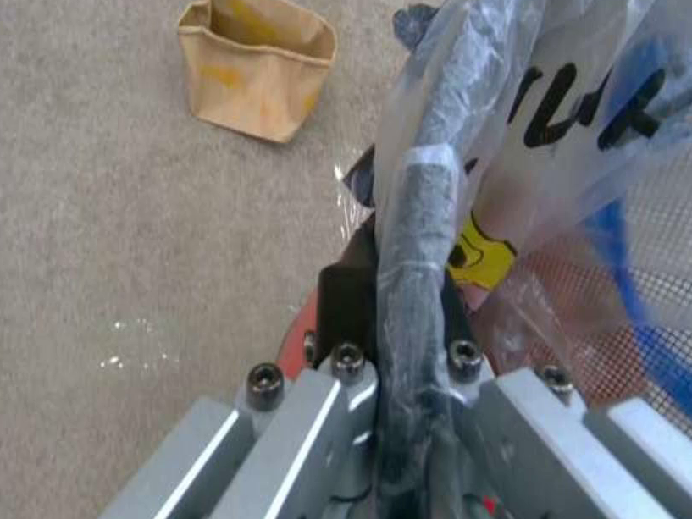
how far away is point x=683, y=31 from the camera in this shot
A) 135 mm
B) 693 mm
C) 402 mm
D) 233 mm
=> A
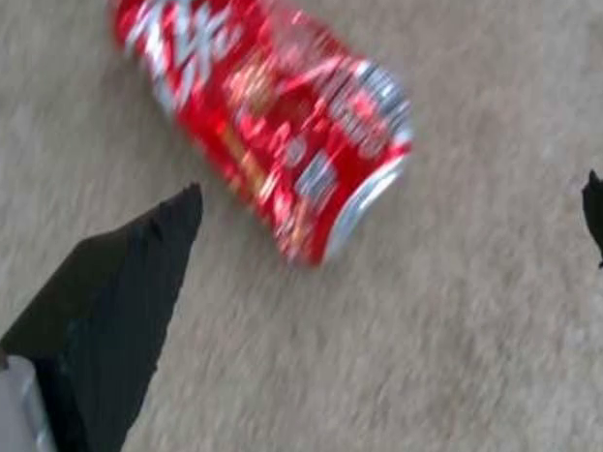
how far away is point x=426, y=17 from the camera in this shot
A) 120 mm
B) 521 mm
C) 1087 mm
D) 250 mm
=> D
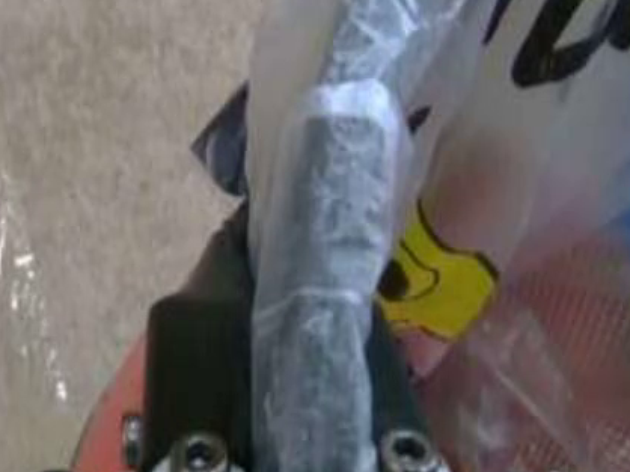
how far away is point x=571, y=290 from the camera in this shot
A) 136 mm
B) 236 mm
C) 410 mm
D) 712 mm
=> B
